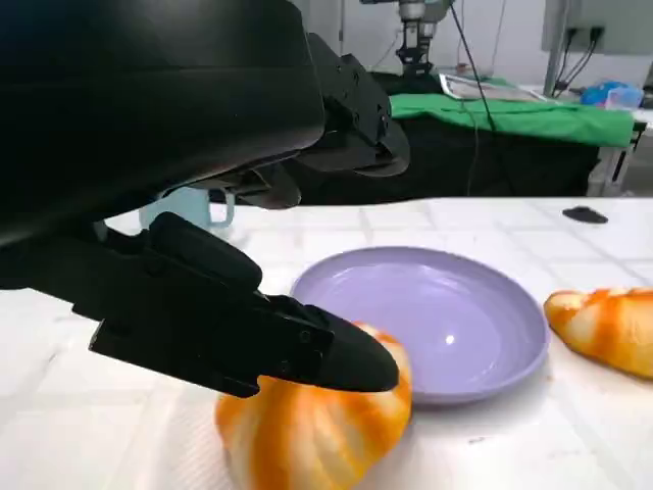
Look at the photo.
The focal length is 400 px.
**Need depth of pixel (x=456, y=139) from the camera. Tell me briefly.**
Seen from the camera, pixel (x=456, y=139) lies at a depth of 84.0 cm.

**Need depth of pixel (x=151, y=444) from the camera. Tell me briefly.**
Seen from the camera, pixel (x=151, y=444) lies at a depth of 23.2 cm.

**Need depth of pixel (x=501, y=399) from the camera. Tell me briefly.**
Seen from the camera, pixel (x=501, y=399) lies at a depth of 26.5 cm.

**Need depth of pixel (x=34, y=357) from the camera. Tell me briefly.**
Seen from the camera, pixel (x=34, y=357) lies at a depth of 29.6 cm.

